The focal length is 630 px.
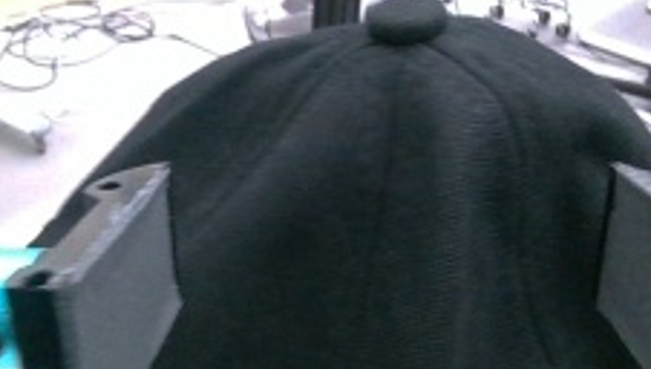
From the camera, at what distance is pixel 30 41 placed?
2.307 m

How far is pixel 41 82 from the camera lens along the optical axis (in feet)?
6.733

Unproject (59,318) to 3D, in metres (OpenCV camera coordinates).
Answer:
(-0.032, 0.016, 0.075)

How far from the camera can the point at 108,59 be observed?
7.330 ft

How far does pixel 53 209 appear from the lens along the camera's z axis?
5.039 feet

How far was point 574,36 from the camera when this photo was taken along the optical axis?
274.9cm

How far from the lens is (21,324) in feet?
0.247

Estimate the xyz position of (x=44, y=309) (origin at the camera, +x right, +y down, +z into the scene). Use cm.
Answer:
(-3.3, 1.5, 7.5)

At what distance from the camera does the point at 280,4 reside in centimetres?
246.1

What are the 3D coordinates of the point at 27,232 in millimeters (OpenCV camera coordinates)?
(-700, 111, 1467)

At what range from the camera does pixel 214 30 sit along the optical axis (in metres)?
2.452

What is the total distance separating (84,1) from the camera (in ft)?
8.683
